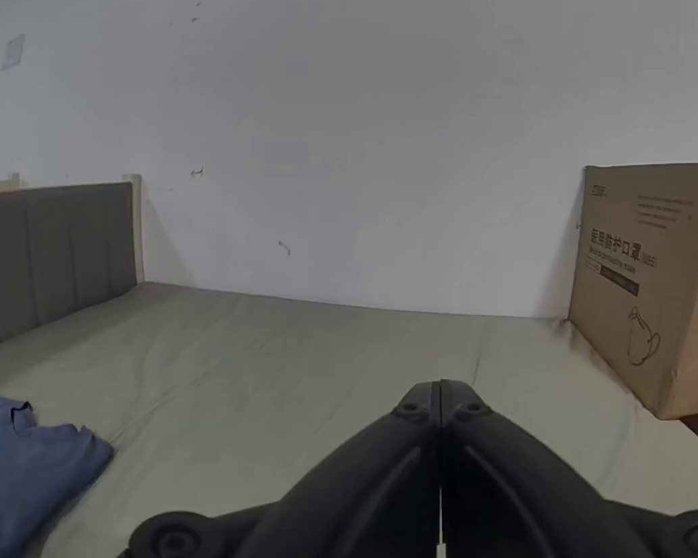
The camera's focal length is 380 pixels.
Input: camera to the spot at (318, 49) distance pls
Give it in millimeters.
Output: Close to 1051 millimeters.
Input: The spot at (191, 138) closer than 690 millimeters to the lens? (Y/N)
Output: N
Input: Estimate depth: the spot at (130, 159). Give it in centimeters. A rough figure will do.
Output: Looks like 126 centimeters.
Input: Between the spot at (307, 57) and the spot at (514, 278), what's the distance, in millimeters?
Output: Just about 952 millimeters.
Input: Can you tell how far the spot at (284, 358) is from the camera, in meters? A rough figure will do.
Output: Around 0.85 meters.
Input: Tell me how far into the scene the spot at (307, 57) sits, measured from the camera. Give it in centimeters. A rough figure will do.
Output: Roughly 106 centimeters from the viewpoint.
